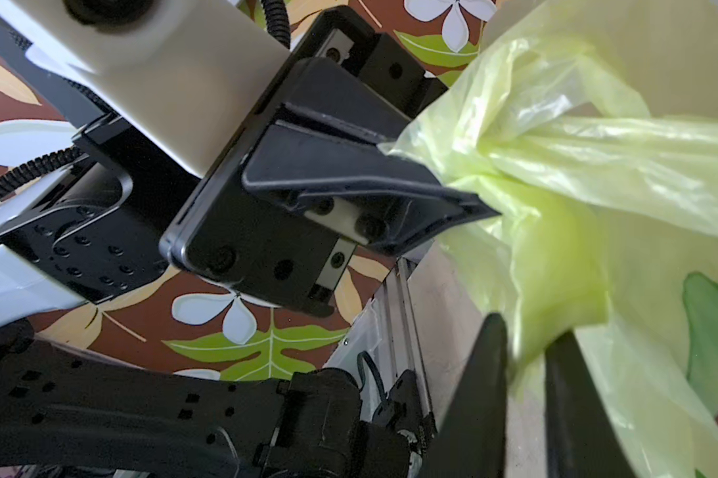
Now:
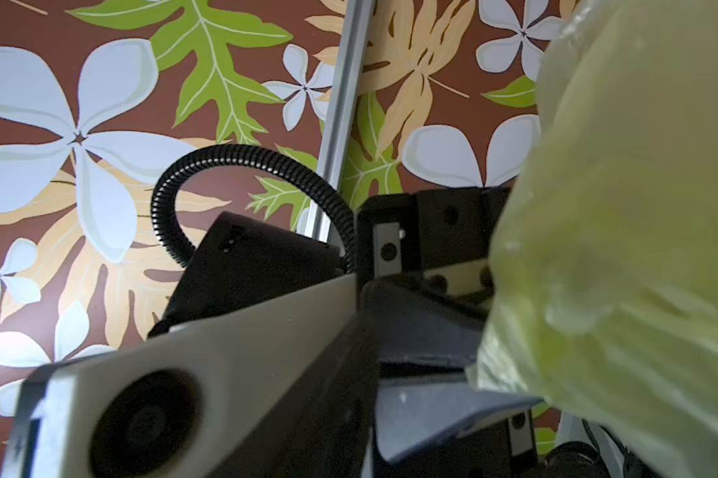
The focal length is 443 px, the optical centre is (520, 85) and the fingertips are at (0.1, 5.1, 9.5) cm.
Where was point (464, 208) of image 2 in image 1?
[407, 74]
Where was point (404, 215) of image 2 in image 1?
[361, 42]
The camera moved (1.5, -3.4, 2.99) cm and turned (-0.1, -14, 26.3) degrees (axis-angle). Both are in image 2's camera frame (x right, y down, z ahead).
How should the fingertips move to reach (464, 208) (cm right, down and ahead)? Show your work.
Same point in image 1: (407, 74)
Lens distortion: small, but non-square pixels can throw off triangulation
Depth: about 18.1 cm
Right of the camera: about -2.3 cm
Down from the camera: about 4.7 cm
From the fingertips = (right, down, depth) - fingertips = (-2.3, 4.7, 18.1) - (0.1, 5.1, 9.5) = (-2.4, -0.4, 8.6) cm
If I closed now, would that point be between the fingertips? no
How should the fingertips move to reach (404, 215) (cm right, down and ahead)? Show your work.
Same point in image 1: (361, 42)
Lens distortion: small, but non-square pixels can throw off triangulation
Depth: about 17.4 cm
Right of the camera: about -4.6 cm
Down from the camera: about 4.8 cm
From the fingertips = (right, down, depth) - fingertips = (-4.6, 4.8, 17.4) - (0.1, 5.1, 9.5) = (-4.7, -0.3, 7.9) cm
If I closed now, would that point be between the fingertips? no
